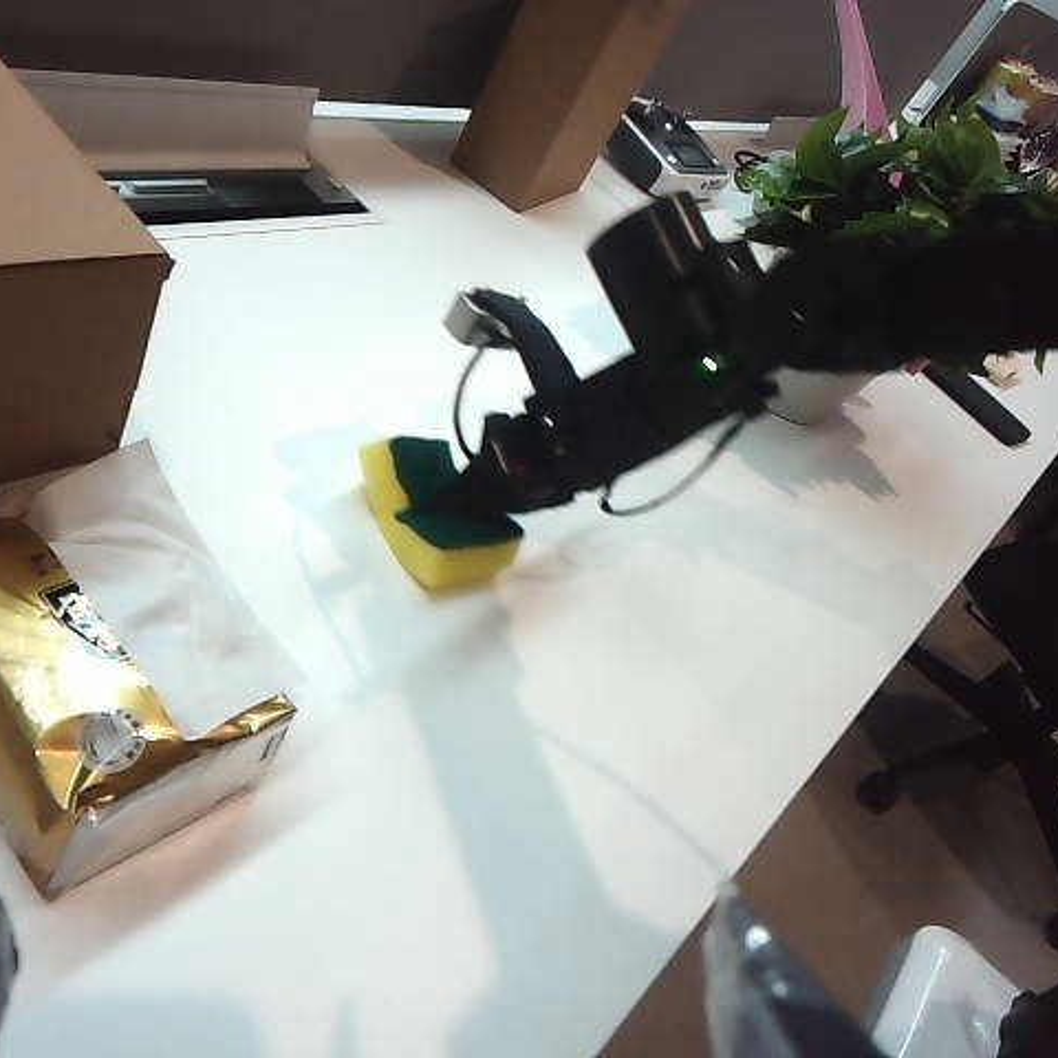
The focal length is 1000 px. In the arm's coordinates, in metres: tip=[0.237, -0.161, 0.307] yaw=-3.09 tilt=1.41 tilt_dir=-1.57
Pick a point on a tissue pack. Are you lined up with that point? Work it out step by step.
Tissue pack: pixel (76, 754)
Going straight down, the gripper lands: below the image
Gap right in the image ≈ -0.048 m
Gap up in the image ≈ 0.172 m
Image right, in the arm's axes = (cos(yaw), sin(yaw)) = (cos(-3.09), sin(-3.09)) = (-0.999, -0.052)
Image up, in the arm's axes = (-sin(yaw), cos(yaw)) = (0.052, -0.999)
Move = gap right × image right + gap up × image up = -0.048 × (-0.999, -0.052) + 0.172 × (0.052, -0.999) = (0.057, -0.169) m
Target = tip + move = (0.237, -0.161) + (0.057, -0.169) = (0.294, -0.330) m
Length of the move = √(0.057² + (-0.169)²) = 0.178 m
Lined up (within 0.02 m)? 0.178 ≥ 0.02, so no
